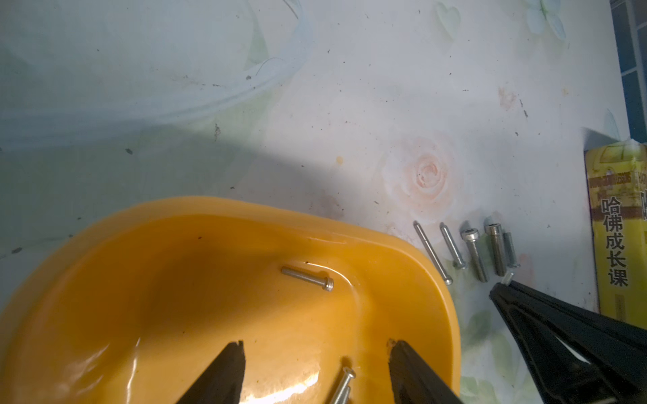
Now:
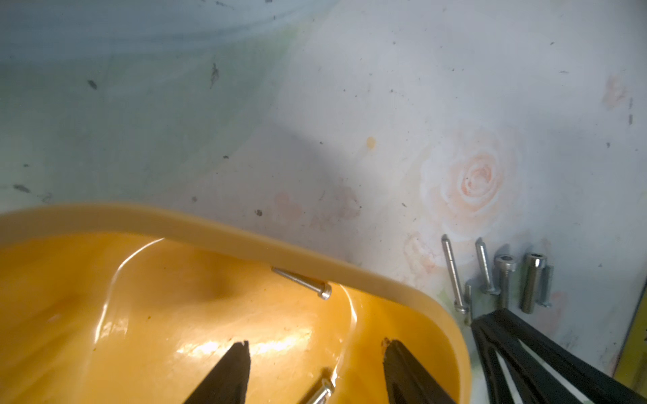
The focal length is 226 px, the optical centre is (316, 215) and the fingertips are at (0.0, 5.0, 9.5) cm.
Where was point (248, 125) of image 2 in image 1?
[246, 162]
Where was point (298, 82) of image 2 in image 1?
[278, 126]
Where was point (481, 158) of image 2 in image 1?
[425, 158]
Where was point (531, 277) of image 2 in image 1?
[495, 244]
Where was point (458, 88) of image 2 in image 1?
[393, 112]
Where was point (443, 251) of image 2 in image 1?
[417, 234]
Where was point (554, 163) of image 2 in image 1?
[481, 153]
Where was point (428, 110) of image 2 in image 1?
[376, 130]
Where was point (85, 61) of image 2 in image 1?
[123, 136]
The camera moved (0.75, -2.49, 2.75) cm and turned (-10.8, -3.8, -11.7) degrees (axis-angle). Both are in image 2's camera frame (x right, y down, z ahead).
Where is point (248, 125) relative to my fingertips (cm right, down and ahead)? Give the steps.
In image 1: (246, 162)
Lens distortion: small
With the camera's turn undone = (246, 162) rotated by (10.8, 3.8, 11.7) degrees = (275, 103)
Shift in x = 275 - 248 = 27 px
Pixels from centre = 275 - 316 = -41 px
Depth = (focal length · move right - pixels from centre · move ahead) / shift = (226 · 0.75 - (-41) · 2.75) / 27 = (169.5 - (-112.75)) / 27 = 282.25 / 27 = 10.5 cm
Right of the camera ≈ -3.2 cm
Down from the camera ≈ -3.9 cm
From the fingertips = (right, down, depth) - fingertips = (-3.2, -3.9, 10.5) - (0.0, 5.0, 9.5) = (-3.2, -8.9, 1.0) cm
Between the fingers? no
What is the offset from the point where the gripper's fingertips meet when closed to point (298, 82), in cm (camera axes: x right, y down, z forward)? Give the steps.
In image 1: (278, 126)
Lens distortion: small, but non-square pixels can throw off triangulation
Depth ≈ 11.3 cm
Right of the camera ≈ -0.9 cm
Down from the camera ≈ -6.3 cm
From the fingertips = (right, down, depth) - fingertips = (-0.9, -6.3, 11.3) - (0.0, 5.0, 9.5) = (-0.9, -11.3, 1.8) cm
Between the fingers? no
